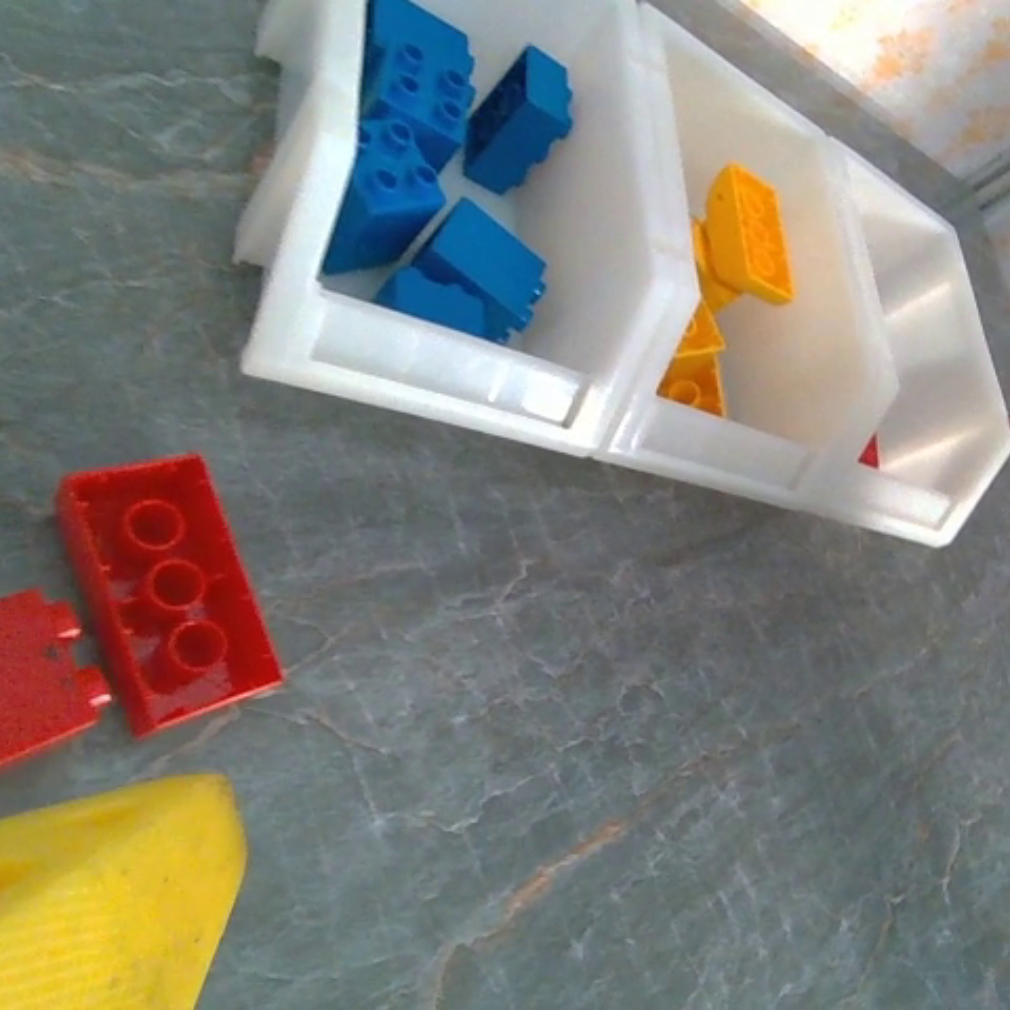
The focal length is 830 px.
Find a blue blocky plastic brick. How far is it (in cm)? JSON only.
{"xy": [520, 116], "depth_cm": 31.4}
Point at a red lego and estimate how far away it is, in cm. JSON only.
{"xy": [179, 625], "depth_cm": 19.8}
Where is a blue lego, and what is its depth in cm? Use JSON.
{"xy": [394, 198], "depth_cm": 26.2}
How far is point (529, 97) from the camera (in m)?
0.309
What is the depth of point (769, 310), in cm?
39.4
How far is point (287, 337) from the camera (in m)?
0.223
